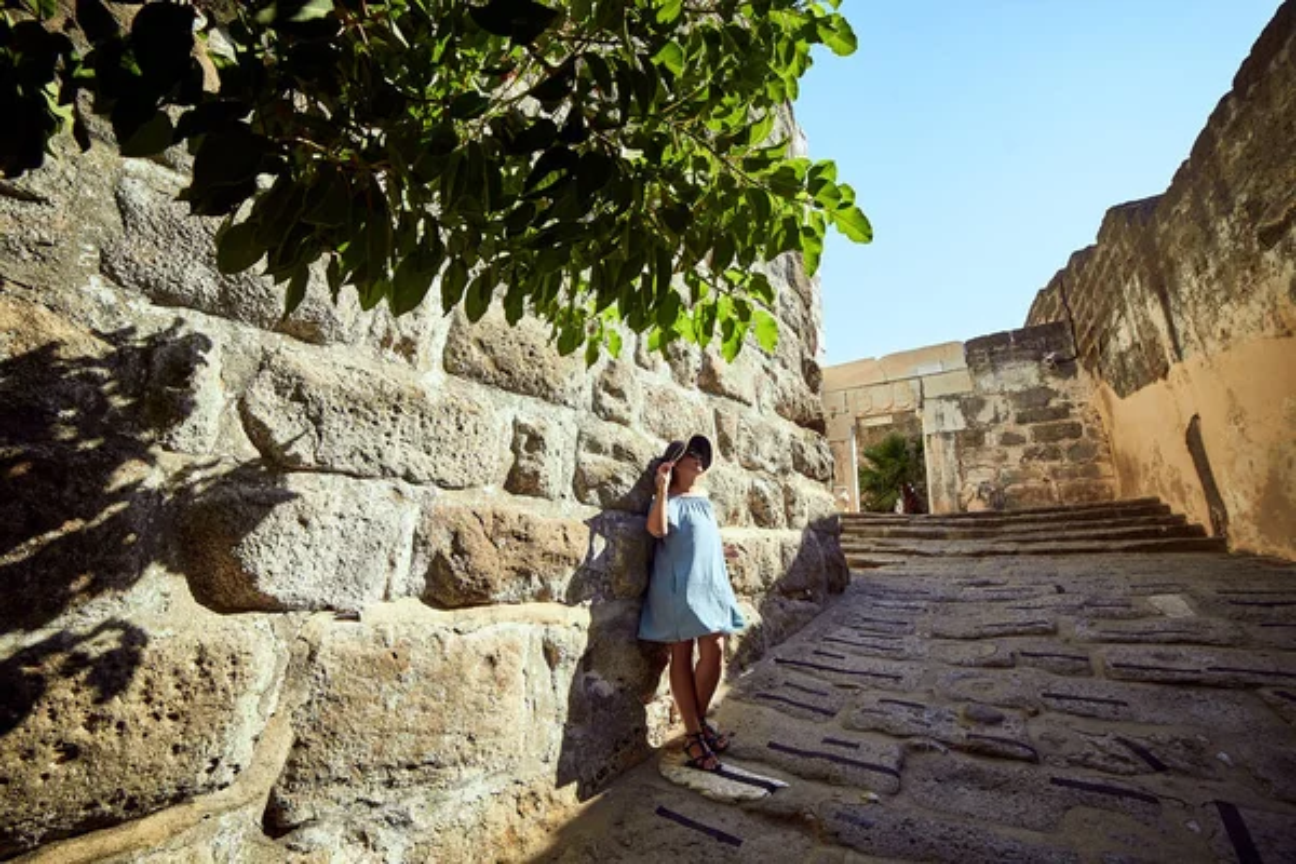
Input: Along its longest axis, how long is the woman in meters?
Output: Around 1.7 metres
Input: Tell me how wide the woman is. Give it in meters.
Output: Around 0.4 metres
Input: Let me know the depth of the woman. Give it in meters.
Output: Around 3.6 metres
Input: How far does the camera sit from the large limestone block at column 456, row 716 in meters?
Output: Around 2.8 metres
